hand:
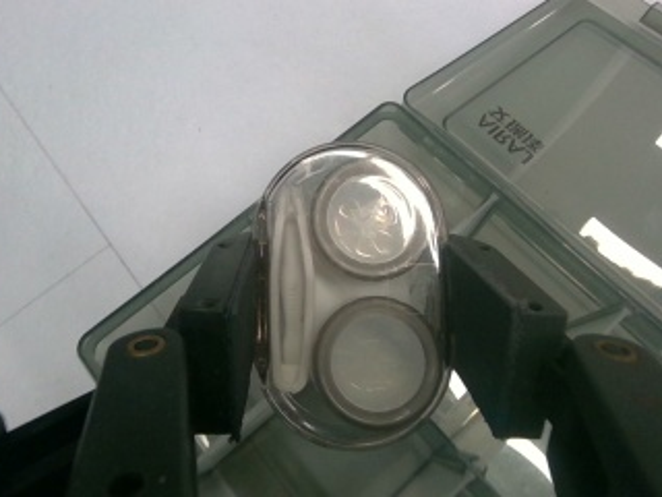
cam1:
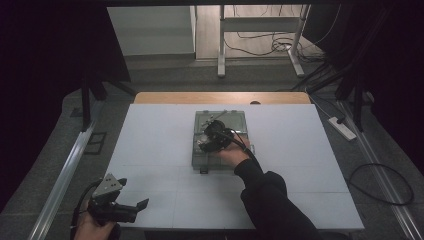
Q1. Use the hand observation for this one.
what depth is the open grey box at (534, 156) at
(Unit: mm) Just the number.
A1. 193

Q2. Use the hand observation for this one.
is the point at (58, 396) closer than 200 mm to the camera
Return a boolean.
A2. true

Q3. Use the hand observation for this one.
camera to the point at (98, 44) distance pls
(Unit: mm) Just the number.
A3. 218

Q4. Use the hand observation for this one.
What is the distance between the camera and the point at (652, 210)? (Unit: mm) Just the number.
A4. 187

